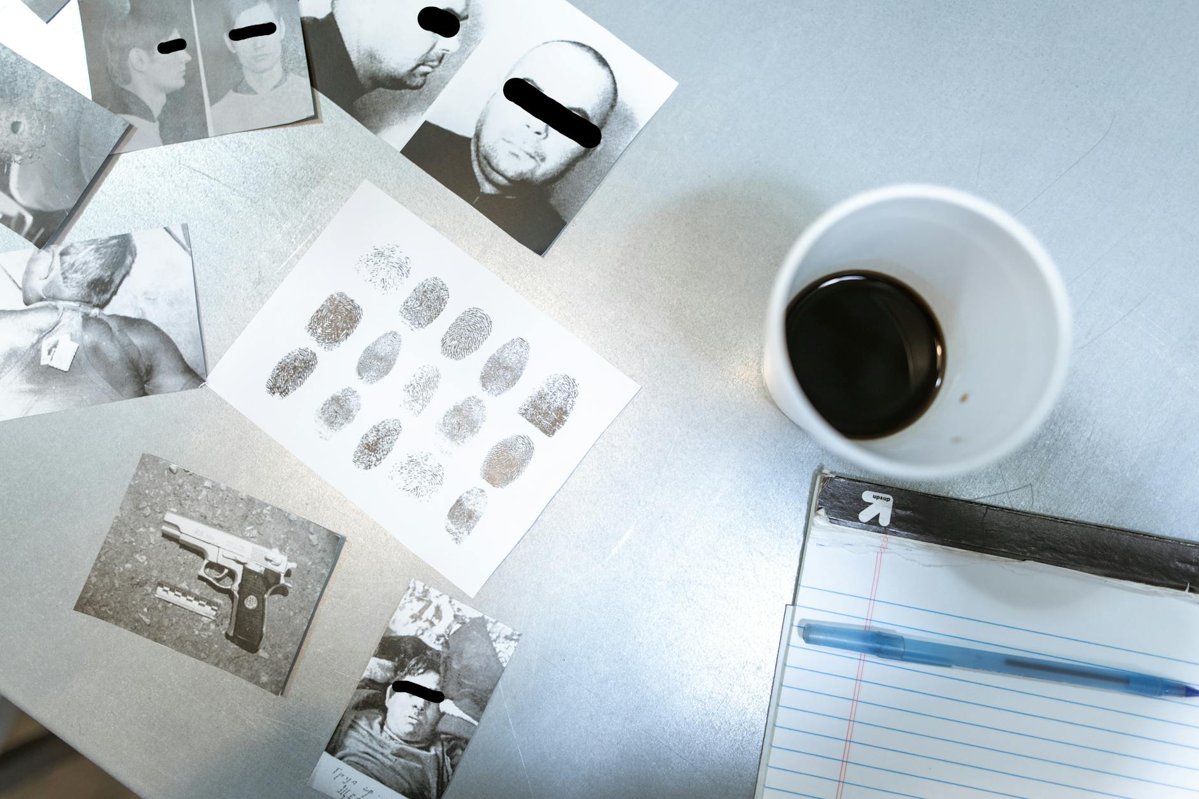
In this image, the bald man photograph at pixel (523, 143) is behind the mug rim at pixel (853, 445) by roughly 0.09 meters.
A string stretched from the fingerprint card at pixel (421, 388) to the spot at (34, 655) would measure 0.18 meters.
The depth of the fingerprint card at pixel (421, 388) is 0.31 meters.
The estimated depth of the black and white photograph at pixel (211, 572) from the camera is 0.32 meters.
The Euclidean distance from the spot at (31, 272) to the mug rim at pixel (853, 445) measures 0.31 meters.
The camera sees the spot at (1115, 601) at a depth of 0.30 meters.
